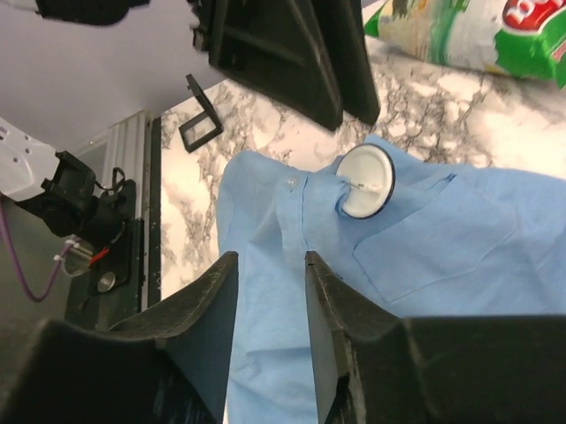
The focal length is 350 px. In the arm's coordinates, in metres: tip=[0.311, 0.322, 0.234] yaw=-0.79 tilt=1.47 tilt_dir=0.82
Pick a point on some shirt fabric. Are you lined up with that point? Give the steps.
Shirt fabric: at (498, 240)
Going straight down, the gripper lands at: (363, 358)
Error right in the image: about 0.120 m
Error up in the image: about 0.053 m
Image right, in the arm's axes = (cos(yaw), sin(yaw)) = (cos(-0.79), sin(-0.79)) = (0.704, -0.710)
Image up, in the arm's axes = (-sin(yaw), cos(yaw)) = (0.710, 0.704)
Move = error right * image right + error up * image up = 0.120 * (0.704, -0.710) + 0.053 * (0.710, 0.704) = (0.122, -0.048) m
Goal = tip + move = (0.311, 0.322) + (0.122, -0.048) = (0.433, 0.274) m
Distance to move = sqrt(0.122^2 + (-0.048)^2) = 0.131 m
Lined up (within 0.02 m)? 0.131 >= 0.02, so no
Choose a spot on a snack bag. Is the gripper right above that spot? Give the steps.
Snack bag: at (511, 37)
Going straight down, the gripper lands at: (363, 358)
Error right in the image: about 0.208 m
Error up in the image: about 0.285 m
Image right, in the arm's axes = (cos(yaw), sin(yaw)) = (cos(-0.79), sin(-0.79)) = (0.704, -0.710)
Image up, in the arm's axes = (-sin(yaw), cos(yaw)) = (0.710, 0.704)
Move = error right * image right + error up * image up = 0.208 * (0.704, -0.710) + 0.285 * (0.710, 0.704) = (0.349, 0.053) m
Goal = tip + move = (0.311, 0.322) + (0.349, 0.053) = (0.660, 0.375) m
Distance to move = sqrt(0.349^2 + 0.053^2) = 0.353 m
Lined up (within 0.02 m)? 0.353 >= 0.02, so no
